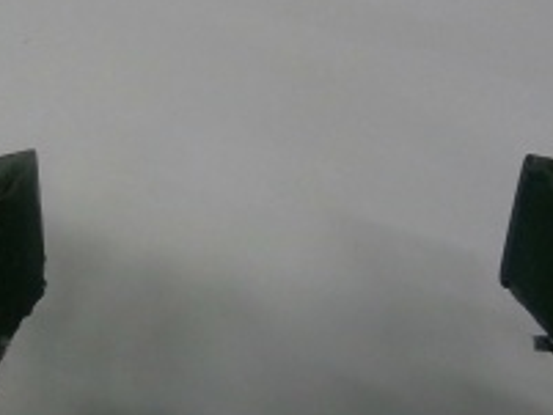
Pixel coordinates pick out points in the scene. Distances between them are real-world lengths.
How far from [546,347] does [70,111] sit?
0.13 metres

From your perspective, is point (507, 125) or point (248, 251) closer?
point (248, 251)

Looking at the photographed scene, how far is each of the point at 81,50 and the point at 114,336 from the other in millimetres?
91

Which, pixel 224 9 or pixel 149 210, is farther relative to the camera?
pixel 224 9

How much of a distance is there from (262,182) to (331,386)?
2.10 inches

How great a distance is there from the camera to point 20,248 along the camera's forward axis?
0.258 feet

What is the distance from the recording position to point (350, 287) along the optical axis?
0.14 m

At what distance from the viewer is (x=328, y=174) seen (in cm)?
16.2

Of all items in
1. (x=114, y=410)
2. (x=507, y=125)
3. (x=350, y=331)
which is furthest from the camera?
(x=507, y=125)

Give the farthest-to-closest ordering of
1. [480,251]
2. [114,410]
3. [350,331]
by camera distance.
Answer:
[480,251] > [350,331] > [114,410]

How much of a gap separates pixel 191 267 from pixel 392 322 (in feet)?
0.15

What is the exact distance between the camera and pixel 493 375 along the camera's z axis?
0.14m

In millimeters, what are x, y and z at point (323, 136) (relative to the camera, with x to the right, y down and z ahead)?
(13, -20, 170)

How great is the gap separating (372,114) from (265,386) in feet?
0.29

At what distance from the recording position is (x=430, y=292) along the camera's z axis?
0.480 ft

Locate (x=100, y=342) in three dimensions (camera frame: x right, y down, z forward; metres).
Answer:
(-0.036, 0.028, 0.122)

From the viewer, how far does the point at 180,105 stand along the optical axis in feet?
0.55

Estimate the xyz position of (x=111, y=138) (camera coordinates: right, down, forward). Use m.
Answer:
(-0.044, -0.018, 0.154)

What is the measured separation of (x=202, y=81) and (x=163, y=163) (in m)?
0.03

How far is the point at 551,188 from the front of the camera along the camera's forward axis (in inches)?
3.47

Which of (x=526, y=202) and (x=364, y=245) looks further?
(x=364, y=245)

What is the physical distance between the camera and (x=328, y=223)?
0.499ft

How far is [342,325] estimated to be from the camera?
0.14 metres
